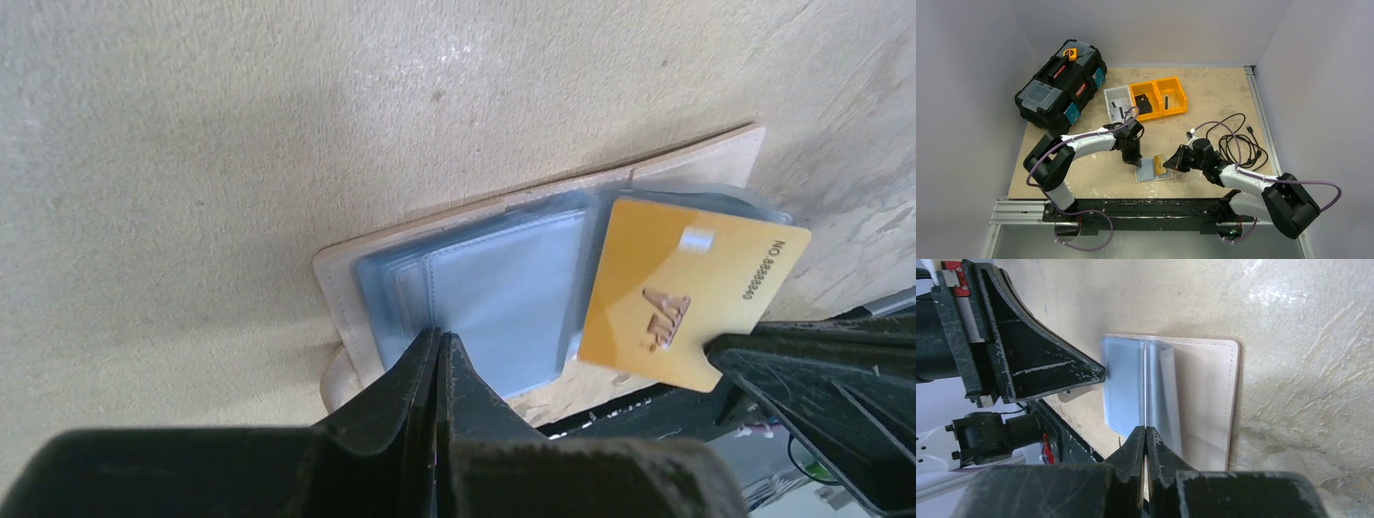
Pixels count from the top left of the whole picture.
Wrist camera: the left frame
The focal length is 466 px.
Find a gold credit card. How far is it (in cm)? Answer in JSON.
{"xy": [692, 286], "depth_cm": 15.2}
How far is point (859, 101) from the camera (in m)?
0.18
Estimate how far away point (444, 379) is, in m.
0.10
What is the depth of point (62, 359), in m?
0.12
